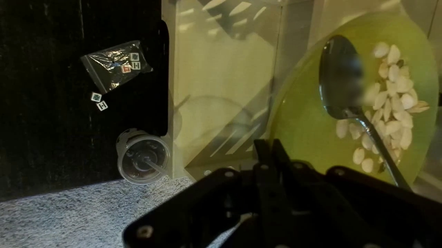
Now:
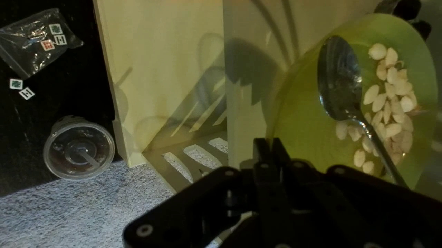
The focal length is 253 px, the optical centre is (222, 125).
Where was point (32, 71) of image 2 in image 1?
[110, 88]
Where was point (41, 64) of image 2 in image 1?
[117, 83]
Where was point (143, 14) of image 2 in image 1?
[206, 53]
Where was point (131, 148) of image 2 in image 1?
[177, 162]
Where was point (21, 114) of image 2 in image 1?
[93, 122]
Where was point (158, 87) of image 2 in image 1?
[207, 113]
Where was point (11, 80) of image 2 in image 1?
[93, 93]
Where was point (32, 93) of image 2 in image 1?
[106, 106]
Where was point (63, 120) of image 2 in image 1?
[130, 131]
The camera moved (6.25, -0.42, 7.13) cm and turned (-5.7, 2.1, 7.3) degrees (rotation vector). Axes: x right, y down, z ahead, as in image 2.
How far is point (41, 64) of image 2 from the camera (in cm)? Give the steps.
Same point in image 1: (117, 83)
Lens distortion: small
Corrected for the turn = (117, 83) rotated by (5.7, -2.1, -7.3) degrees = (97, 71)
Shift in x = 97 - 41 = 56 px
Pixels from centre = 97 - 222 = -125 px
Depth = (focal length × move right - pixels from centre × move ahead) / shift = (253 × 6.25 - (-125) × 7.13) / 56 = (1581.25 - (-891.25)) / 56 = 2472.5 / 56 = 44.2 cm
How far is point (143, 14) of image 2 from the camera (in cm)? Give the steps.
Same point in image 1: (206, 53)
Lens distortion: small
Corrected for the turn = (206, 53) rotated by (5.7, -2.1, -7.3) degrees = (185, 28)
Shift in x = 185 - 143 = 42 px
Pixels from centre = 185 - 222 = -37 px
Depth = (focal length × move right - pixels from centre × move ahead) / shift = (253 × 6.25 - (-37) × 7.13) / 42 = (1581.25 - (-263.81)) / 42 = 1845.06 / 42 = 43.9 cm
